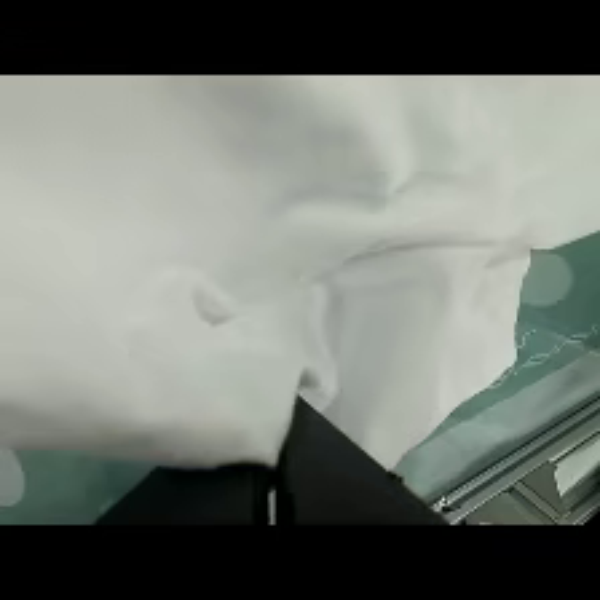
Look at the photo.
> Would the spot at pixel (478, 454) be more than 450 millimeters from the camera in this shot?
no
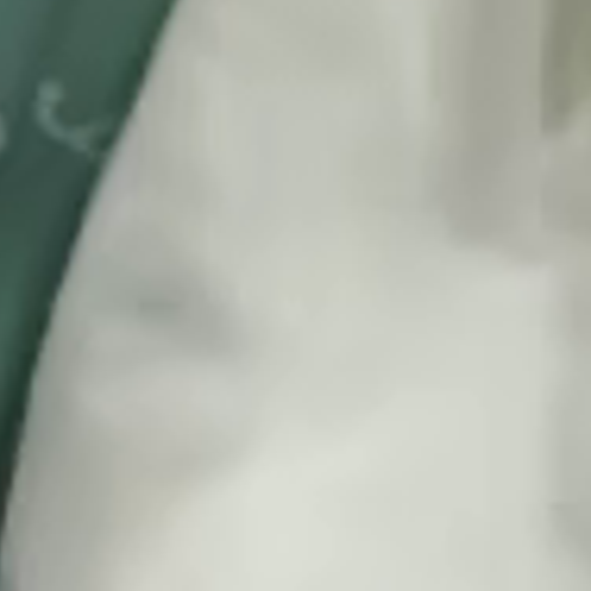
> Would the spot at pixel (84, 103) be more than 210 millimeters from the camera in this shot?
no
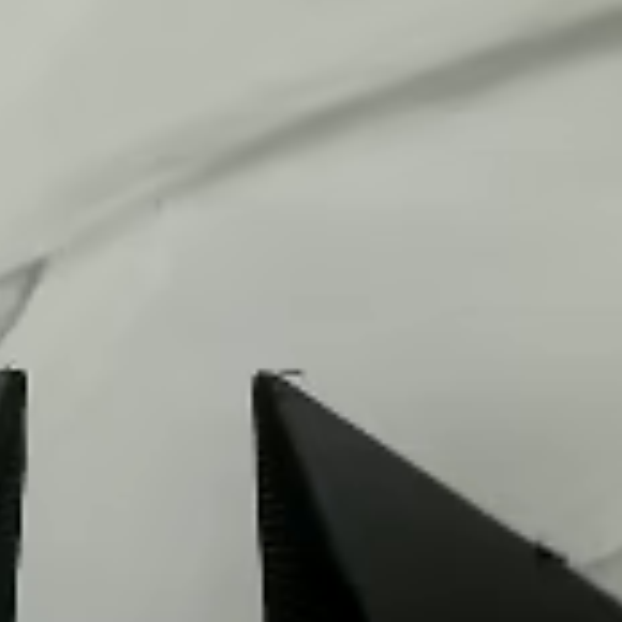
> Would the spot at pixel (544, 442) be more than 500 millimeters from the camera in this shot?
no
